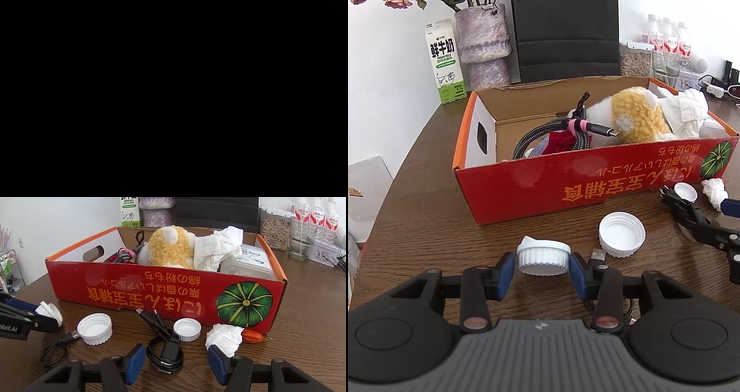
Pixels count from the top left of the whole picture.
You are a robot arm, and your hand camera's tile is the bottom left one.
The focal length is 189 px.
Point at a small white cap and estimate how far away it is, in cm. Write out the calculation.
Position in the image: (187, 329)
Edge pixels: (173, 330), (201, 330)
Size in the image = 201 − 173 = 28 px
Physical size ≈ 3.0 cm
Depth = focal length × physical size ÷ size in the image = 189 × 3.0 ÷ 28 = 20.2 cm
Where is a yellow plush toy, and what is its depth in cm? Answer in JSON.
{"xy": [170, 247], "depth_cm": 21.5}
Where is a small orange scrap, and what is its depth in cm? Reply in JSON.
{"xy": [253, 335], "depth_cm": 19.0}
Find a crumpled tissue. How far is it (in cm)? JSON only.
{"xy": [224, 339], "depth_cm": 17.5}
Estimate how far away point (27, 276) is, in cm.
127.0
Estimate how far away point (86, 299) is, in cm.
25.1
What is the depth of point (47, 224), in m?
0.897
